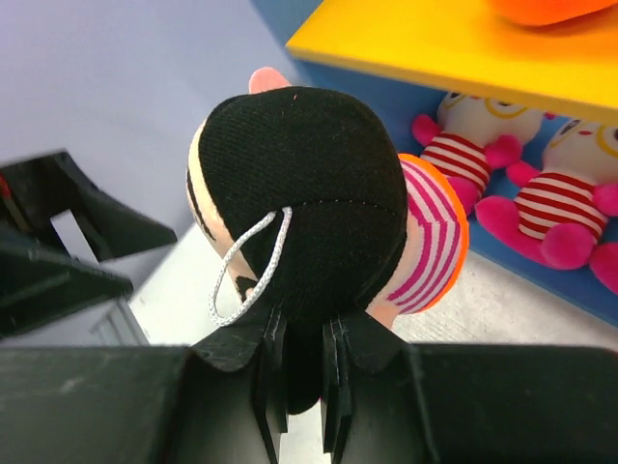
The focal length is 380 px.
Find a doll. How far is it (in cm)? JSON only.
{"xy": [326, 224], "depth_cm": 10.4}
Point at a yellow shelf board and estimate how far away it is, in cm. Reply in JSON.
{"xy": [447, 43], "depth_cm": 22.6}
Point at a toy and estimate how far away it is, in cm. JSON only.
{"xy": [479, 135], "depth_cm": 41.4}
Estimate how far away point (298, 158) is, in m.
0.107
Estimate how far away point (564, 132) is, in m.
0.371
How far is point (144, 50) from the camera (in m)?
0.570
